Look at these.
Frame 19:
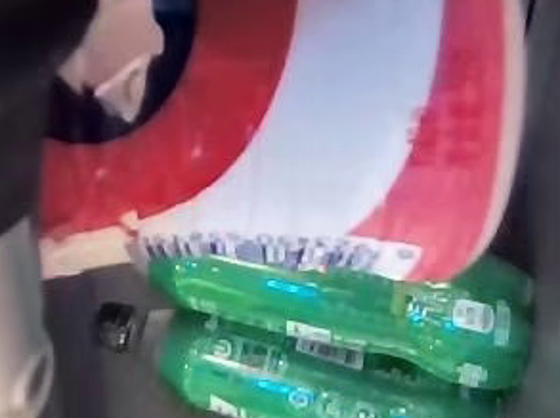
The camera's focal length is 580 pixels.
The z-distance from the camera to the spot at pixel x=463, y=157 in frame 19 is 9.4cm.
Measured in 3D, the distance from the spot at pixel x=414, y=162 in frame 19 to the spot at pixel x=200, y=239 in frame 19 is 3.4cm.
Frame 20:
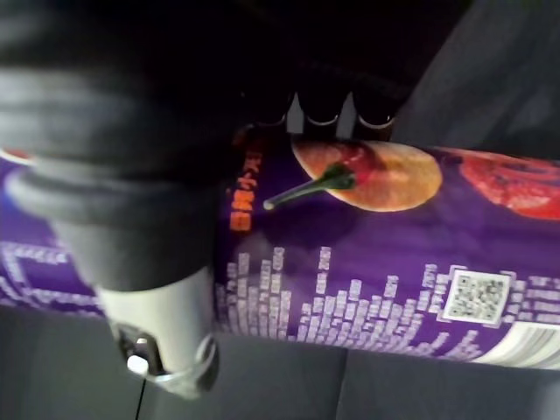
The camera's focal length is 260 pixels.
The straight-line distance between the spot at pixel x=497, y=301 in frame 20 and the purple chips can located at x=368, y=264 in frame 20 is 3.7cm.
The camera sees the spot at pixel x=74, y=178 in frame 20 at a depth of 4.8cm.
